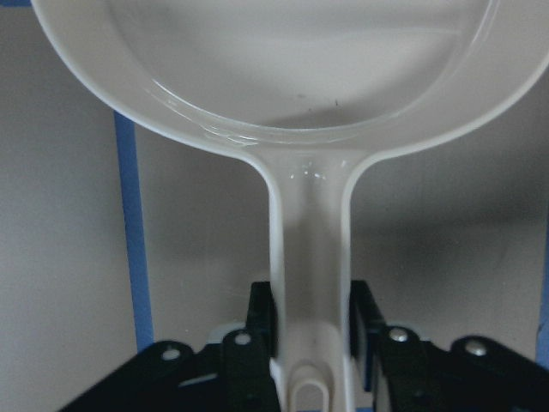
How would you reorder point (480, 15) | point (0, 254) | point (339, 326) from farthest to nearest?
1. point (0, 254)
2. point (480, 15)
3. point (339, 326)

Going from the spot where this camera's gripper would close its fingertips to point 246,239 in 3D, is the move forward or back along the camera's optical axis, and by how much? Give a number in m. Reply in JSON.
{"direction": "forward", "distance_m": 0.067}

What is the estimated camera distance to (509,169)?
0.227 meters

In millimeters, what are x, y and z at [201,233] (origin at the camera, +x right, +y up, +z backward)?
(-45, -16, -225)

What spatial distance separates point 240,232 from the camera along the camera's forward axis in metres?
0.226

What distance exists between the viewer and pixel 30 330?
23.0 centimetres

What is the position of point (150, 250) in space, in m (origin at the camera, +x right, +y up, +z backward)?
(-0.074, -0.025, -0.226)

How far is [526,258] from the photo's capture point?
23.6 cm

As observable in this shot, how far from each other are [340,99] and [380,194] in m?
0.057

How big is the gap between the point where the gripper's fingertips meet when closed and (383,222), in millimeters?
88

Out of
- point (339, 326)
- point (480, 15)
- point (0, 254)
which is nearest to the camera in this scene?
point (339, 326)

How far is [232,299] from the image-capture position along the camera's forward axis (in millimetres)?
232

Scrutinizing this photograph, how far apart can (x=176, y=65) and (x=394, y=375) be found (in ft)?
0.579

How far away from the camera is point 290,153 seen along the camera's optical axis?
158mm

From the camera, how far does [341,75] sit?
0.209m

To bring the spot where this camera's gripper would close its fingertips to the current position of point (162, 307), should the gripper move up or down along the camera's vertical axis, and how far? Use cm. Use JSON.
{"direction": "down", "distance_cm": 2.1}

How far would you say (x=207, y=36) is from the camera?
0.664 feet

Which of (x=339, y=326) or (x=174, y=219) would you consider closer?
(x=339, y=326)

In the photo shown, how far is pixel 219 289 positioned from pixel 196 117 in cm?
9.7

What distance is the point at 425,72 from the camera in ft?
0.688

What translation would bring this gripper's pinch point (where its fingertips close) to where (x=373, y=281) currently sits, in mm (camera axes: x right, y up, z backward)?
(42, -6, -75)

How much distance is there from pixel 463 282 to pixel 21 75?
0.270 m

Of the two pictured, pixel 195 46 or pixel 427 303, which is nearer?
pixel 195 46

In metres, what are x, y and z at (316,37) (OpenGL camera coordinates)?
(0.018, 0.085, -0.204)

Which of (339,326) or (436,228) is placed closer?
(339,326)

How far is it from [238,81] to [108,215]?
4.01 inches

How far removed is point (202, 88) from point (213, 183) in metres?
0.050
